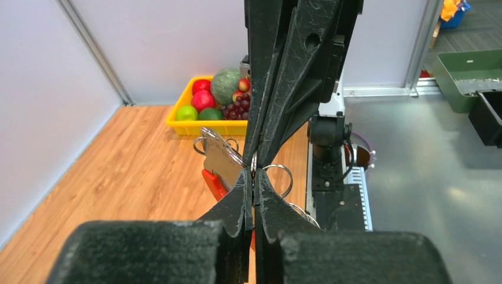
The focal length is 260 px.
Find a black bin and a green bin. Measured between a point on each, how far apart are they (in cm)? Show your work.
Black bin: at (485, 115), depth ≈ 58.1 cm
Green bin: at (460, 67), depth ≈ 76.5 cm
Offset in the image plane ≈ 19.0 cm
Depth offset = 76.5 - 58.1 = 18.4 cm
Total distance = √(offset in the image plane² + depth offset²) = √(19.0² + 18.4²) = 26.4 cm
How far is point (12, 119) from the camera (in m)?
0.643
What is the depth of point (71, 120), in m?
0.799
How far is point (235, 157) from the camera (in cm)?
15.2
